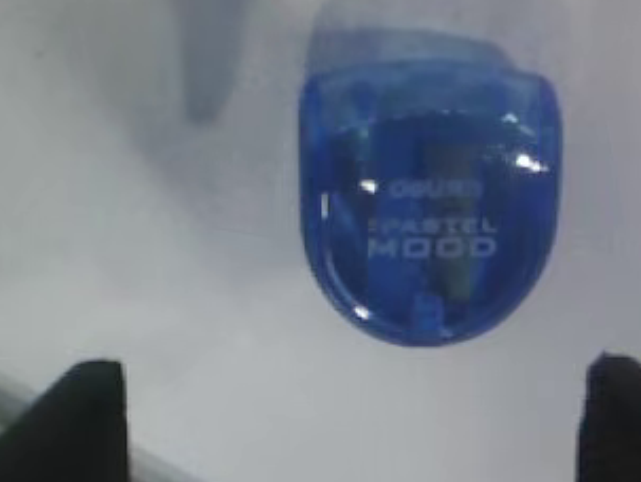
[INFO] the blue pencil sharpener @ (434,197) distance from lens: 140 millimetres
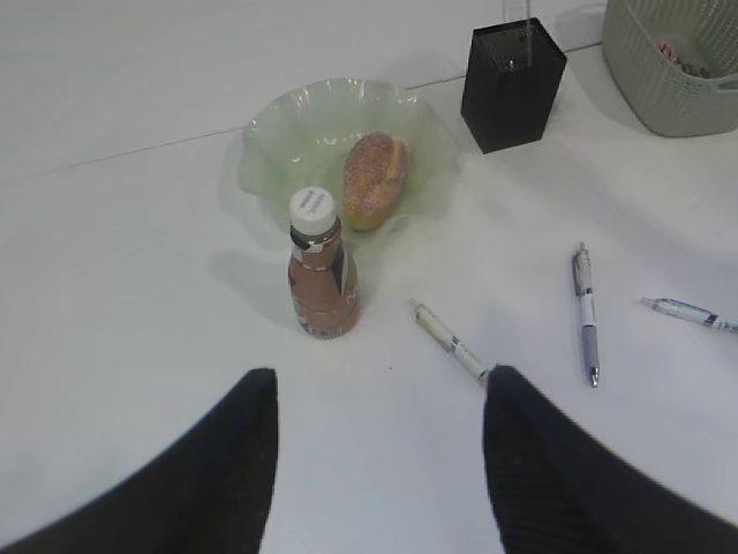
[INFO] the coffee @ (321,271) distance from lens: 428 millimetres
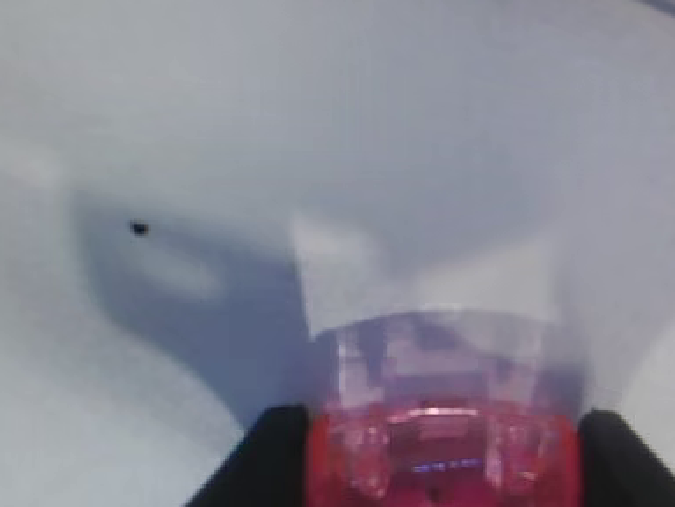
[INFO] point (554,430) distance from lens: 107 millimetres
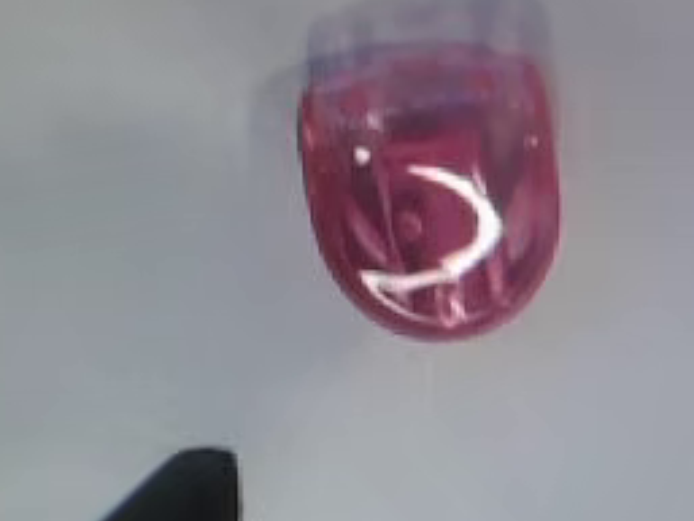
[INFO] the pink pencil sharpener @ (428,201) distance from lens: 190 millimetres
